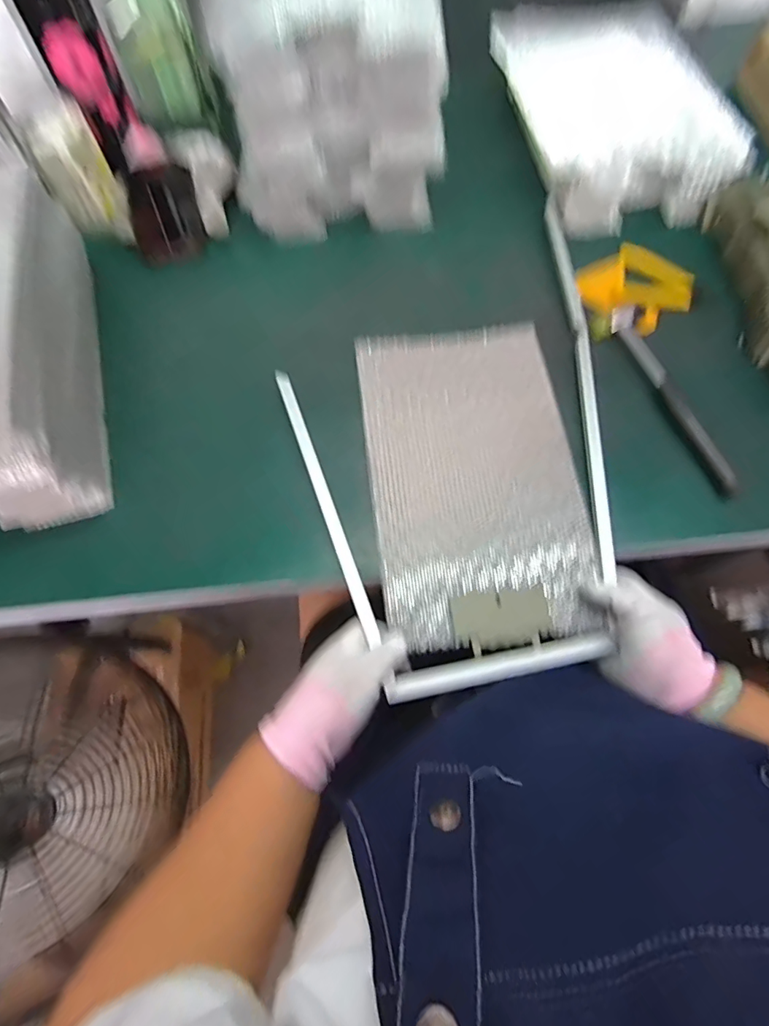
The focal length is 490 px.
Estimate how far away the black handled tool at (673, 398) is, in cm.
50.2
